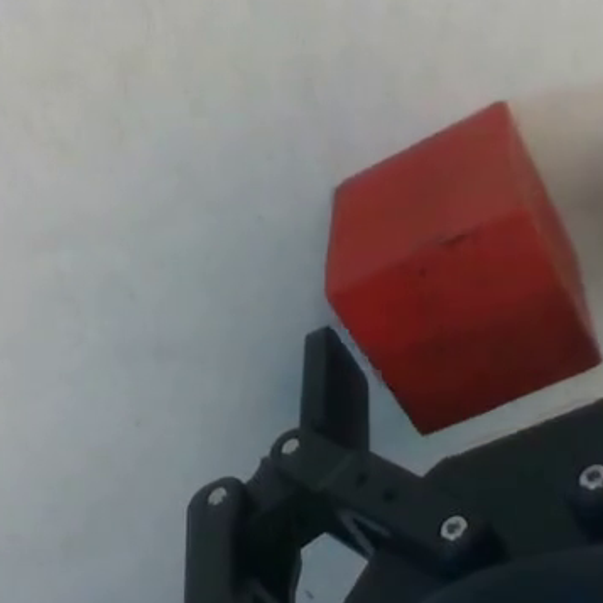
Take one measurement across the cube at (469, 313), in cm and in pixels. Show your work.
Actual size ~ 6.7 cm
Edge pixels: (395, 156), (511, 400)
Size in the image = sqrt((511 - 395)**2 + (400 - 156)**2) = 270 px
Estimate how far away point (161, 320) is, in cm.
29.4
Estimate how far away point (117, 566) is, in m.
0.365
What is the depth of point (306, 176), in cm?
26.3
